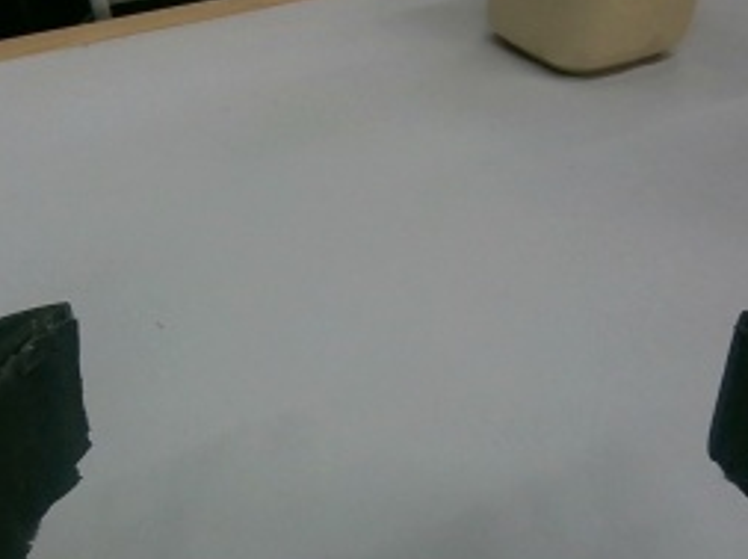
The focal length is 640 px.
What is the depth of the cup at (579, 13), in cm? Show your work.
Real span ≈ 9.8 cm
Endpoints: (489, 13), (693, 13)
Apparent span = 693 - 489 = 204 px
Depth = focal length × real span / apparent span = 640 × 9.8 / 204 = 30.7 cm
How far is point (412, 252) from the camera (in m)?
0.219
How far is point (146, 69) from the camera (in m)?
0.338
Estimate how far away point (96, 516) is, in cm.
15.1
